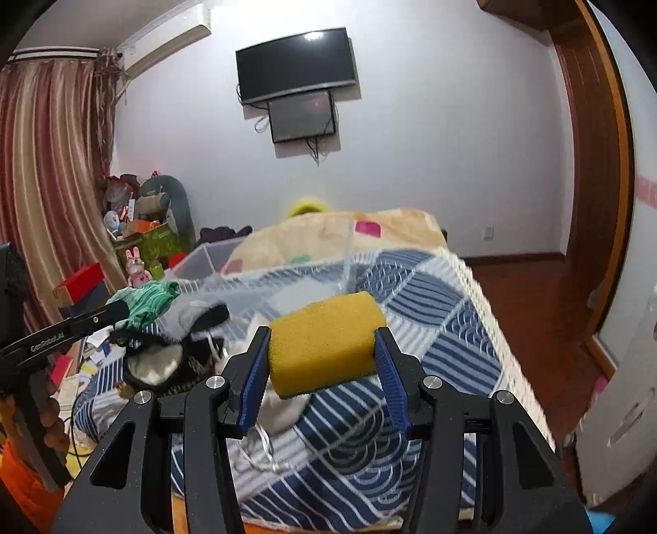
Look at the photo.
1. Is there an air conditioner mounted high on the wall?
Yes
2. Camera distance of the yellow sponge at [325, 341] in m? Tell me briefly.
The camera is 0.11 m from the yellow sponge at [325, 341].
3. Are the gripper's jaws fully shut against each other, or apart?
Apart, around an object
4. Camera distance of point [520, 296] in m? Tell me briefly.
I'd estimate 1.28 m.
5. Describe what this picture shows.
A black gripper with blue pads holds a yellow sponge above a bed with a blue and white patterned cover, in a room with striped curtains and a screen on the wall.
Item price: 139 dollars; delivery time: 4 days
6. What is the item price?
139 dollars
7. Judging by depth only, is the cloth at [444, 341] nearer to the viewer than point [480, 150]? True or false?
true
